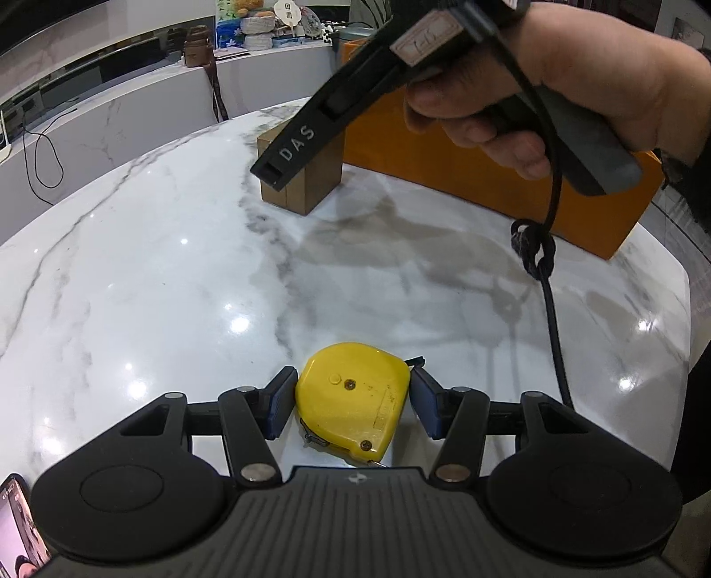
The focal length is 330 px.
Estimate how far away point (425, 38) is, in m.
0.090
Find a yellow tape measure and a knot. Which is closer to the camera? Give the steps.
Yellow tape measure: pixel (351, 390), depth ≈ 13.0 cm
Knot: pixel (534, 237), depth ≈ 15.1 cm
Comparison: 13.0 < 15.1
Answer: yellow tape measure
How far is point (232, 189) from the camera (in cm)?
26.5
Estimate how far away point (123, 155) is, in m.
0.911
